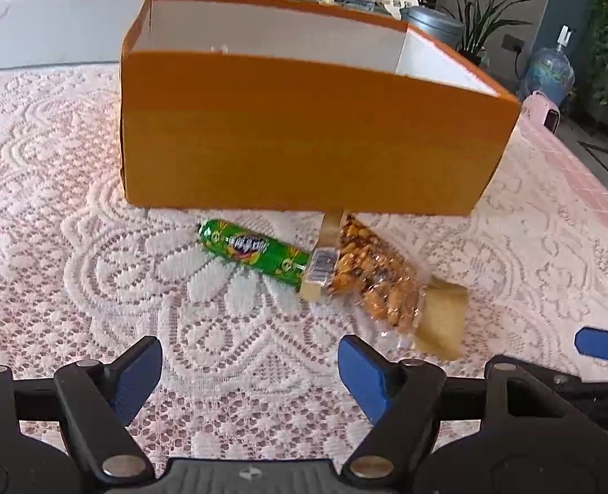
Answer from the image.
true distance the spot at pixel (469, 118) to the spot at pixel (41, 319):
31.3 cm
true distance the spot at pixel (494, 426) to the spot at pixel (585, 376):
26.7 cm
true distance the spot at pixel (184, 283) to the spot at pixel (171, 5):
29.4 cm
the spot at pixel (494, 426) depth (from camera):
6.9 cm
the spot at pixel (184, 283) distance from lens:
24.2 cm
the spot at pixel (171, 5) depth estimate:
35.6 cm
